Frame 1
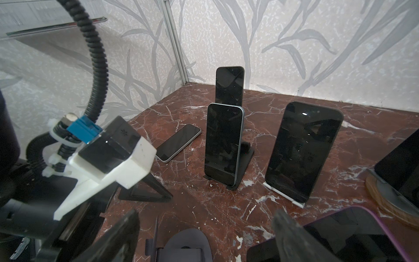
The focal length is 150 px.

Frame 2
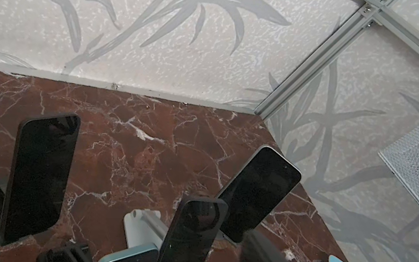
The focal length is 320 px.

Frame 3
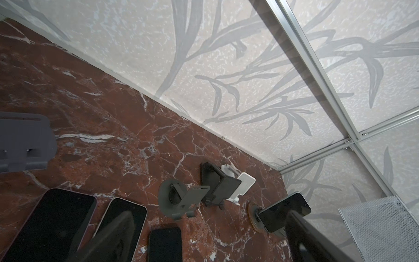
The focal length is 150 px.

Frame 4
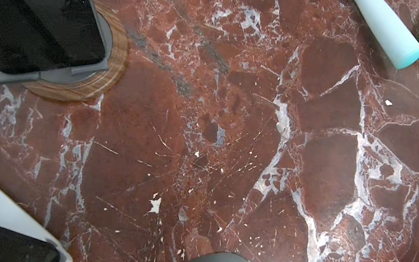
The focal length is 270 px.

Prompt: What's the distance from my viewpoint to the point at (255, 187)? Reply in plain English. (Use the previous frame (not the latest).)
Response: The camera is 64.4 centimetres from the point at (255, 187).

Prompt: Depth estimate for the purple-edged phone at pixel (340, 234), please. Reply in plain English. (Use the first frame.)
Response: I'd say 11.9 centimetres.

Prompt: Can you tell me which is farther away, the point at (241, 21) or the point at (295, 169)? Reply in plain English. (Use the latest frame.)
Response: Probably the point at (241, 21).

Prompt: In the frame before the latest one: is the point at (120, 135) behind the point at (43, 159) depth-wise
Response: Yep

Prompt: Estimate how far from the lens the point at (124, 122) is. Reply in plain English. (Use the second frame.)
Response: 61.4 centimetres from the camera.

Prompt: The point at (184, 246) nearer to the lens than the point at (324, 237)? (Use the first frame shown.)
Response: Nope

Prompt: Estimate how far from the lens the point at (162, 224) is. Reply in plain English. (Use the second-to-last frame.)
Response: It's about 32.9 centimetres away.

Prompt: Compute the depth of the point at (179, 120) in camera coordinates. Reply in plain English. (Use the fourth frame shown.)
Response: Its depth is about 23.7 centimetres.

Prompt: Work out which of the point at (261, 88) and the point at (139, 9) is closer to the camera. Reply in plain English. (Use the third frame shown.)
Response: The point at (139, 9) is the nearer one.

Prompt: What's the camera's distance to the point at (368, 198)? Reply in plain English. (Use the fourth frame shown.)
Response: It's 23.0 centimetres away.

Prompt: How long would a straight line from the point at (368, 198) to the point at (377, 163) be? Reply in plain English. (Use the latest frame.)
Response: About 3.3 centimetres apart.

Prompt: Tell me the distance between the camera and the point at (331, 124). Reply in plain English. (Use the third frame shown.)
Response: Around 68.1 centimetres.

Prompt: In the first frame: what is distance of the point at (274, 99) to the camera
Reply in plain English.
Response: It's about 51.9 centimetres away.

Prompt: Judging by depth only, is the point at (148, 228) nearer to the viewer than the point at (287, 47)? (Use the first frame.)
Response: Yep

